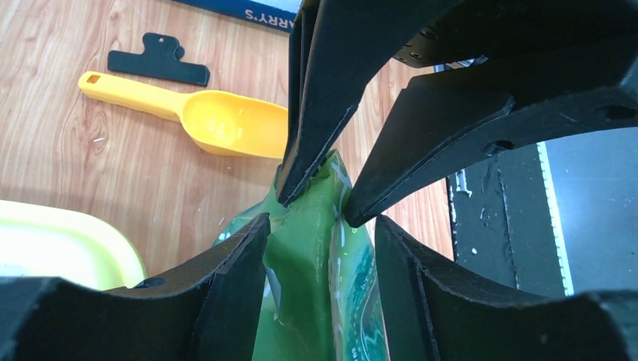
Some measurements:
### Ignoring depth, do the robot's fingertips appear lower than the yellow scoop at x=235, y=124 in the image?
Yes.

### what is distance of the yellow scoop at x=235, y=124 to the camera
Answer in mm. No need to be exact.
315 millimetres, roughly.

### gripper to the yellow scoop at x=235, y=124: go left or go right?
Left, as far as I can tell.

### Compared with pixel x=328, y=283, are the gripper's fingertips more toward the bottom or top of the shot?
The gripper's fingertips are nearer the top of the shot than pixel x=328, y=283.

